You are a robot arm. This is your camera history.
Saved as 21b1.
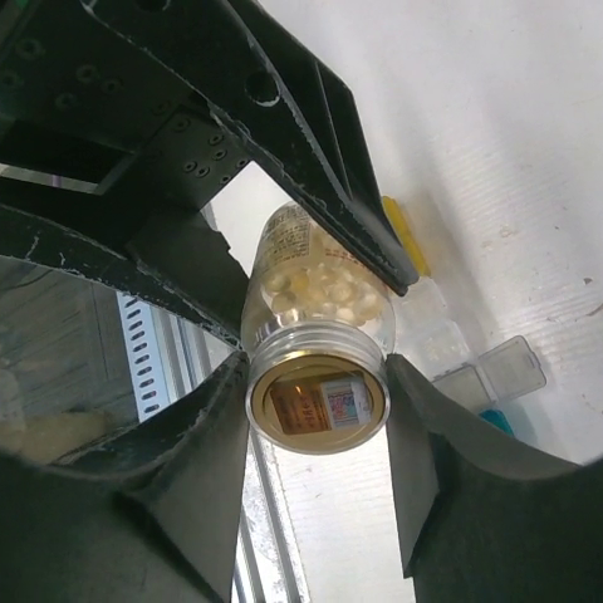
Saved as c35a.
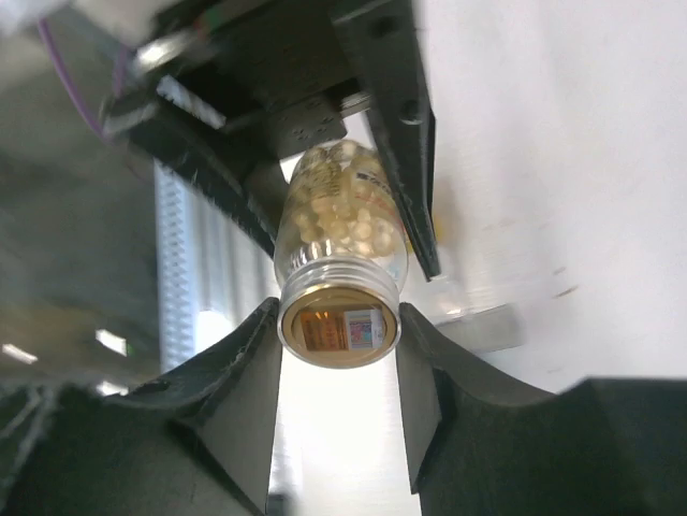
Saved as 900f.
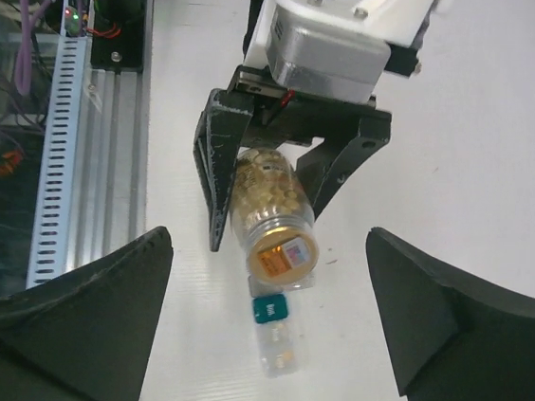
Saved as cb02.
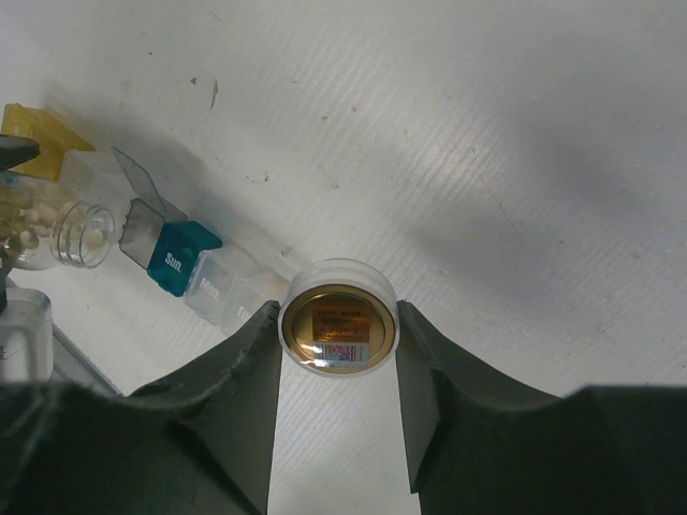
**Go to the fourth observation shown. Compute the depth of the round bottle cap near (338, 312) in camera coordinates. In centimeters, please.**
13.2

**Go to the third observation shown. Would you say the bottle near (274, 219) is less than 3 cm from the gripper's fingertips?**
No

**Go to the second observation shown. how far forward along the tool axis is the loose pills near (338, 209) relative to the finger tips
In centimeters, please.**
2.6

